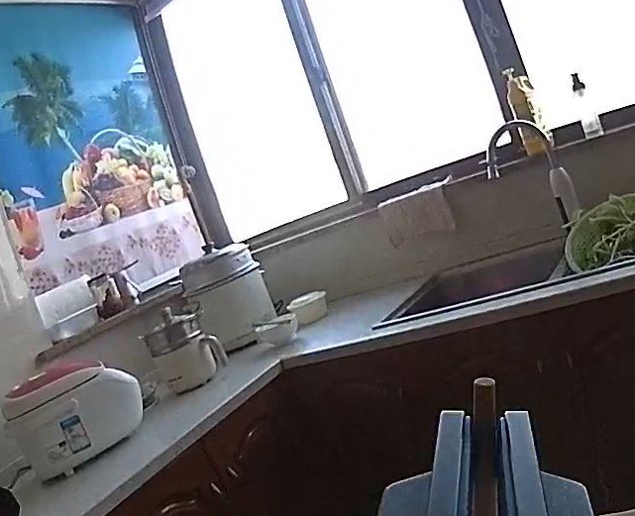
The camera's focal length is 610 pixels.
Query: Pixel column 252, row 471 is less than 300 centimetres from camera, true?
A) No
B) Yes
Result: B
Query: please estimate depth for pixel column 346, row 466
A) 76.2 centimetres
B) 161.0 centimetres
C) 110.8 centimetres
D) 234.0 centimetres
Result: B
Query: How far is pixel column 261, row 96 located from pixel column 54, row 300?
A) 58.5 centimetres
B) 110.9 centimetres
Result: B
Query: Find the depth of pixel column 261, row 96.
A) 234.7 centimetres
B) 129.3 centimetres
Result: A
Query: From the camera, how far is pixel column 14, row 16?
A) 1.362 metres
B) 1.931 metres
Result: B
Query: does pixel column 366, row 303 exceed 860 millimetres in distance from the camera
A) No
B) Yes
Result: B
